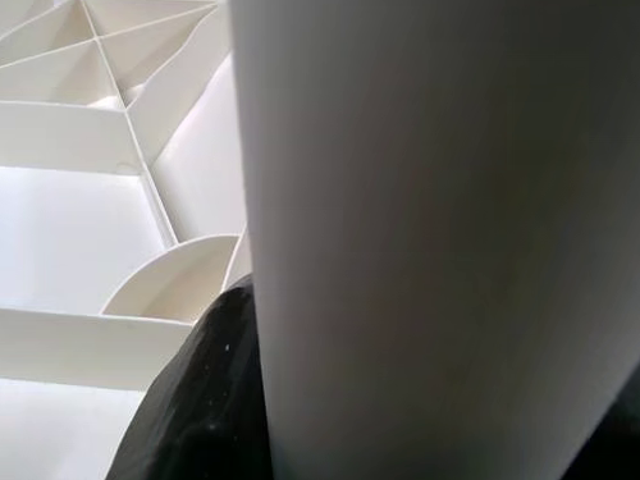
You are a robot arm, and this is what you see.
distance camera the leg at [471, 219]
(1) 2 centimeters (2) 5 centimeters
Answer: (2) 5 centimeters
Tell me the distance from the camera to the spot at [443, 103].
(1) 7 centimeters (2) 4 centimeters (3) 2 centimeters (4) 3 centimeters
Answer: (2) 4 centimeters
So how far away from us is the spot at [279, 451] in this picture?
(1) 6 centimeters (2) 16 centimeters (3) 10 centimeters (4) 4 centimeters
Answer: (1) 6 centimeters
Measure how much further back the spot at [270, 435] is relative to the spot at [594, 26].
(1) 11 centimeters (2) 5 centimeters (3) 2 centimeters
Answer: (3) 2 centimeters
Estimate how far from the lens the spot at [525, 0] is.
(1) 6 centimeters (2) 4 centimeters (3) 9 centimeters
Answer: (2) 4 centimeters
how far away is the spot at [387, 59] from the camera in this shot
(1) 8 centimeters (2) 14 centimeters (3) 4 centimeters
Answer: (3) 4 centimeters
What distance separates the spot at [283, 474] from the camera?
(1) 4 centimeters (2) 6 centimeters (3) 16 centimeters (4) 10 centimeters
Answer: (2) 6 centimeters
